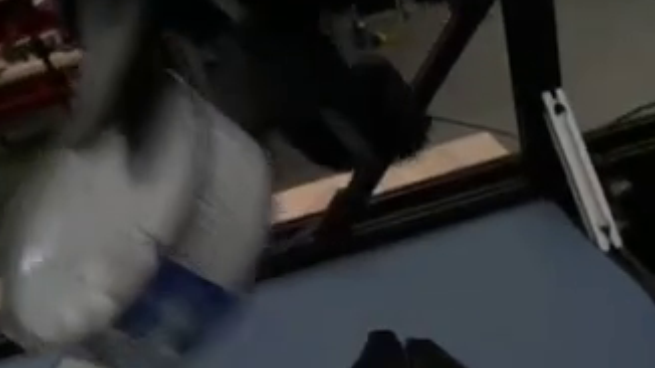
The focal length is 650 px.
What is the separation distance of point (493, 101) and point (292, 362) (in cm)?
266.4

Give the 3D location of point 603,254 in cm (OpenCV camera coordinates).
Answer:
(23.1, 5.9, 53.1)

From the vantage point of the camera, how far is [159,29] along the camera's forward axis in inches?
7.91

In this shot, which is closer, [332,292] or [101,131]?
[101,131]

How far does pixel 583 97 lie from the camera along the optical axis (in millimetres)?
2701

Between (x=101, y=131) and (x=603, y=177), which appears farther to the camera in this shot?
(x=603, y=177)

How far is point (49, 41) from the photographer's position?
2783 millimetres

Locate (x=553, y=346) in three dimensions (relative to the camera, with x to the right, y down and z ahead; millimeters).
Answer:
(163, 117, 453)

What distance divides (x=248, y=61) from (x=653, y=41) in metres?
3.25

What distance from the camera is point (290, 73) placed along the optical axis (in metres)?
0.23

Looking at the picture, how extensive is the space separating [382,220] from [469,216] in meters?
0.09

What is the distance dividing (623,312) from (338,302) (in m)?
0.24

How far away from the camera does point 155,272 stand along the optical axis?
0.566ft

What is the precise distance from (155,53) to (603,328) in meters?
0.39

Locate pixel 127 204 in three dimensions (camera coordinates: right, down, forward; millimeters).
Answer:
(-55, 6, 182)

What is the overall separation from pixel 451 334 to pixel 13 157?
3988 millimetres

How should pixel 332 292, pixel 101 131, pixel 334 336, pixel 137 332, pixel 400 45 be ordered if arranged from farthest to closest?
1. pixel 400 45
2. pixel 332 292
3. pixel 334 336
4. pixel 101 131
5. pixel 137 332

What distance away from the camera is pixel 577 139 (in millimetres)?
576

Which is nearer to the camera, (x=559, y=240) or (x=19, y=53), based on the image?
(x=559, y=240)

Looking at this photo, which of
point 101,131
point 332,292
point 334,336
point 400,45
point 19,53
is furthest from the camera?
point 400,45

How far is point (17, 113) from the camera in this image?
3.90 metres

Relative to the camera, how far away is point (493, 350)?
1.528 ft

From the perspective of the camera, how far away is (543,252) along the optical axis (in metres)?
0.55
